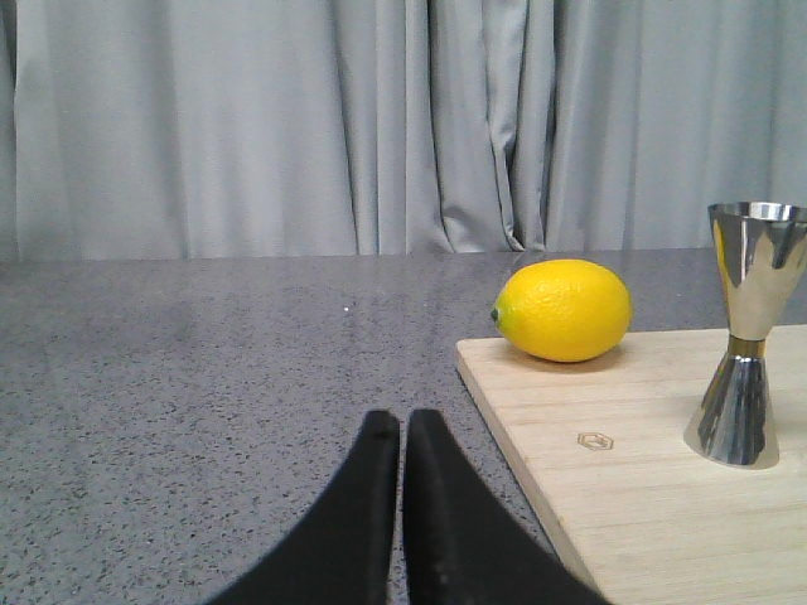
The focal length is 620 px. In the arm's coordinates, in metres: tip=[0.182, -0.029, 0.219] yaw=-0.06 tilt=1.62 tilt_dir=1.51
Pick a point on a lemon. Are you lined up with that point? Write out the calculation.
Lemon: pixel (563, 310)
Where the gripper would land if it went straight down: below the image
Gap right in the image ≈ 0.098 m
Gap up in the image ≈ 0.239 m
Image right, in the arm's axes = (cos(yaw), sin(yaw)) = (cos(-0.06), sin(-0.06)) = (0.998, -0.060)
Image up, in the arm's axes = (-sin(yaw), cos(yaw)) = (0.060, 0.998)
Move = gap right * image right + gap up * image up = 0.098 * (0.998, -0.060) + 0.239 * (0.060, 0.998) = (0.112, 0.233) m
Target = tip + move = (0.182, -0.029) + (0.112, 0.233) = (0.294, 0.204) m
Length of the move = sqrt(0.112^2 + 0.233^2) = 0.259 m
Lined up (within 0.02 m)? 0.259 >= 0.02, so no
